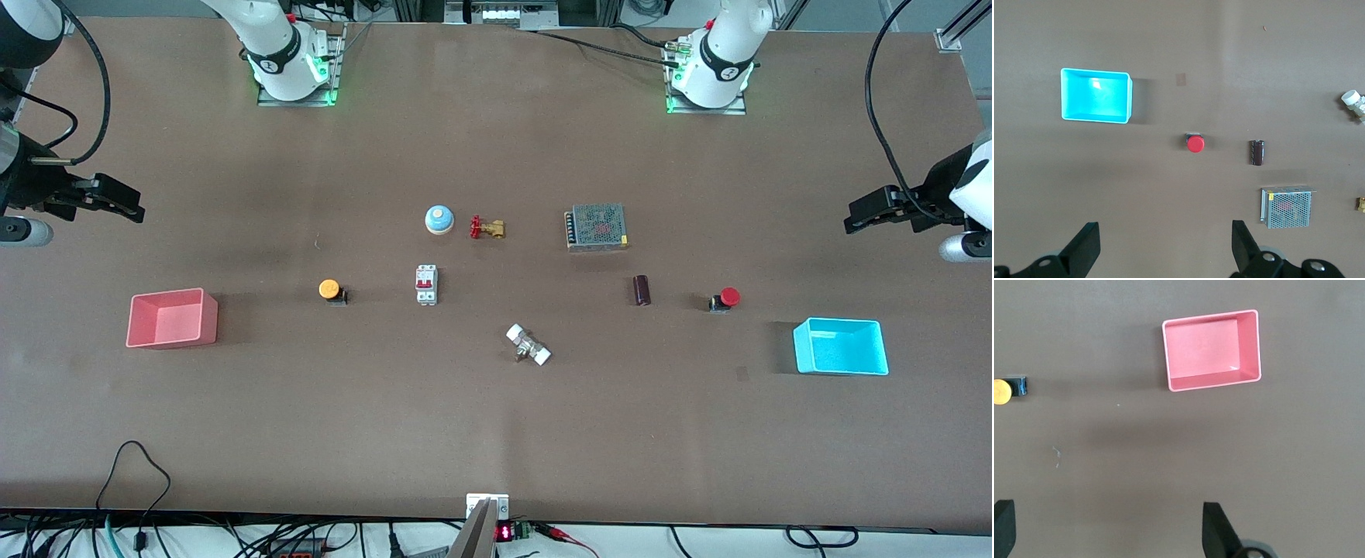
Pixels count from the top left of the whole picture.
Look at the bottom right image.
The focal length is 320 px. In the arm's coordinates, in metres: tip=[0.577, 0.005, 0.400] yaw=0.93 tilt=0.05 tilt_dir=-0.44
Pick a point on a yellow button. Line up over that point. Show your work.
Yellow button: pixel (1000, 392)
Where the gripper would land: (1122, 389)
Gap right in the picture: about -0.182 m
Gap up in the picture: about 0.011 m
Picture right, in the arm's axes = (cos(yaw), sin(yaw)) = (cos(0.93), sin(0.93)) = (0.598, 0.802)
Picture up, in the arm's axes = (-sin(yaw), cos(yaw)) = (-0.802, 0.598)
Move = gap right * picture right + gap up * picture up = -0.182 * (0.598, 0.802) + 0.011 * (-0.802, 0.598) = (-0.118, -0.139) m
New position = tip + move = (0.577, 0.005) + (-0.118, -0.139) = (0.459, -0.134) m
Distance to move = sqrt((-0.118)^2 + (-0.139)^2) = 0.182 m
Lined up before moving (within 0.02 m)? 0.182 >= 0.02, so no
